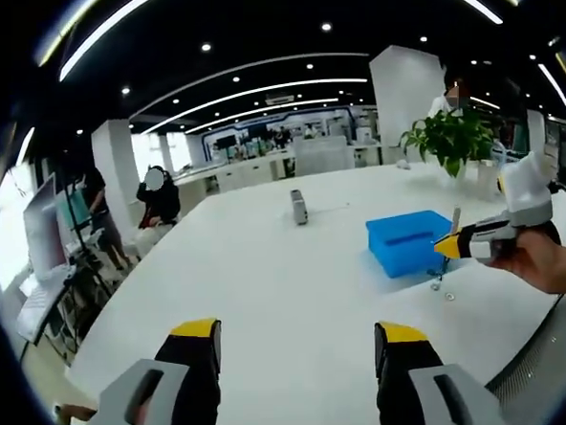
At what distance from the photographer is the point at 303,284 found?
12.56 inches

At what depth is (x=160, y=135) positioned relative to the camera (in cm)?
452.3

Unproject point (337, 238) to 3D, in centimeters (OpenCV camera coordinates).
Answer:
(12.1, 5.8, 43.5)

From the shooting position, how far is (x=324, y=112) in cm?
467.7

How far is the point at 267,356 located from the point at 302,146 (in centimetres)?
159.6

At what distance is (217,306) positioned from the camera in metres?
0.303

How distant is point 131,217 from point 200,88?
2.744m

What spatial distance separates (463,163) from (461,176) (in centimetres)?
7.8

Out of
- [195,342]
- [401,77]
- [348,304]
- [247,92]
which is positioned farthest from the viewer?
[247,92]

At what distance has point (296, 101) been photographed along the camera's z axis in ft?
15.213

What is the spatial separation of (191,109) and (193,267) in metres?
4.596

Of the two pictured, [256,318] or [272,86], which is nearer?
[256,318]

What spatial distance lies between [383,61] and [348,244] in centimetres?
371.8

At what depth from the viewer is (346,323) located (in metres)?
0.226

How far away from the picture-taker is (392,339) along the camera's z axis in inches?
2.91

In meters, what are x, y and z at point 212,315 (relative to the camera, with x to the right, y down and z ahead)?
(-0.118, 0.163, 0.285)

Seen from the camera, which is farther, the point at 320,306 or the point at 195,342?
the point at 320,306

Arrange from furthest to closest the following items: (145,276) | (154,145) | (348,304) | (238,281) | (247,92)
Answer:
(154,145), (247,92), (145,276), (238,281), (348,304)

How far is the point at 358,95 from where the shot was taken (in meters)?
4.381

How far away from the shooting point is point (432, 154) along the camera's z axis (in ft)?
1.931

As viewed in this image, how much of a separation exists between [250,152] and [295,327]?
497.9 cm

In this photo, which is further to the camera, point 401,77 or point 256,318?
point 401,77

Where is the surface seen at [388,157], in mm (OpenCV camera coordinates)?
(1864, -1018, 3191)
